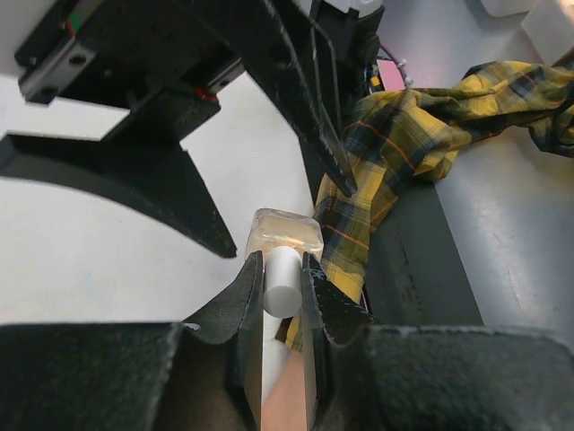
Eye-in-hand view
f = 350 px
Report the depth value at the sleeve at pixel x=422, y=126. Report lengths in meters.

0.400 meters from the camera.

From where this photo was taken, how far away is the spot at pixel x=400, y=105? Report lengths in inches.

That's 16.2 inches.

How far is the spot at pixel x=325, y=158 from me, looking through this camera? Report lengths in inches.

Roughly 6.3 inches from the viewpoint.

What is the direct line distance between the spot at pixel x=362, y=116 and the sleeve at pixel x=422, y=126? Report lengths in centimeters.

The distance is about 7.3 centimeters.

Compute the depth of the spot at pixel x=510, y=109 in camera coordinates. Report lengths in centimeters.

45.7 centimeters.

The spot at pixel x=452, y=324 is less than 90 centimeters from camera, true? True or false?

true

